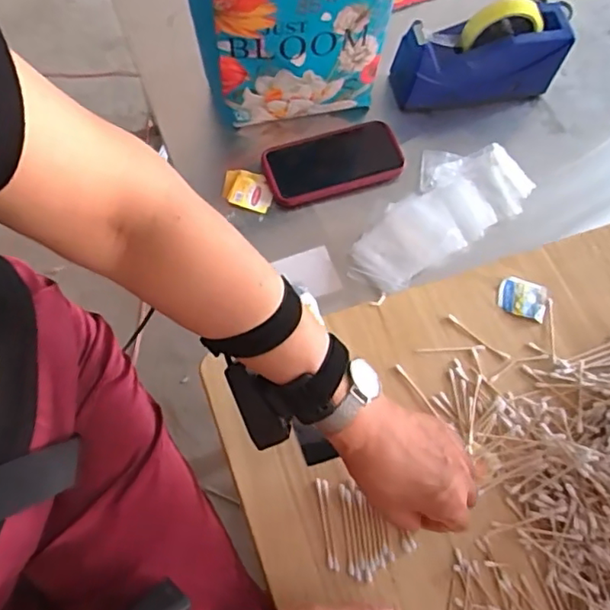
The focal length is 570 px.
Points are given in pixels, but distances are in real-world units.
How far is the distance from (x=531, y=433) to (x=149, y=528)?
347mm

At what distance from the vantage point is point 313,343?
39.9cm

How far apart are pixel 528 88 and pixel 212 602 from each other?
0.719 meters

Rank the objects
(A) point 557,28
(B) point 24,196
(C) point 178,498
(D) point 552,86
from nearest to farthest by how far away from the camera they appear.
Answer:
(B) point 24,196 → (C) point 178,498 → (A) point 557,28 → (D) point 552,86

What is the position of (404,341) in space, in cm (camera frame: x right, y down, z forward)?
(9.9, 3.7, 58.2)

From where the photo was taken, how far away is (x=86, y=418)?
463 millimetres

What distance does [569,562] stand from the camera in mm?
510

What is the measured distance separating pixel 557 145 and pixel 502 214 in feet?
0.474

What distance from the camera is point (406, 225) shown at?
0.680 m

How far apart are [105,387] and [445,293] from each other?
34.9cm

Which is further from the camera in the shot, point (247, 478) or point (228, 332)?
point (247, 478)

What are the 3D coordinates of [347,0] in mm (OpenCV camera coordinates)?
(44, -320, 593)

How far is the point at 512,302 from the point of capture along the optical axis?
612 mm

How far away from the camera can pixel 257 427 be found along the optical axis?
446 mm

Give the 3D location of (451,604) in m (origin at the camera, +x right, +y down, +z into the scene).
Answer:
(0.123, 0.252, 0.501)

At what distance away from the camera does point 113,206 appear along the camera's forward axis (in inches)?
12.65

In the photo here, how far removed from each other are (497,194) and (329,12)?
30.2 cm

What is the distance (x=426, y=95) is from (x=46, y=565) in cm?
67.2

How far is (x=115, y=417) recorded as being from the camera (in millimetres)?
471

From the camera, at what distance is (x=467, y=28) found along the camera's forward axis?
717 millimetres

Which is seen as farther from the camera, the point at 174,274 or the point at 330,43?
the point at 330,43

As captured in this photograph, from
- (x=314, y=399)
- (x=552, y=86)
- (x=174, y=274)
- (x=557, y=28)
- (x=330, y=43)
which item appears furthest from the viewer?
(x=552, y=86)
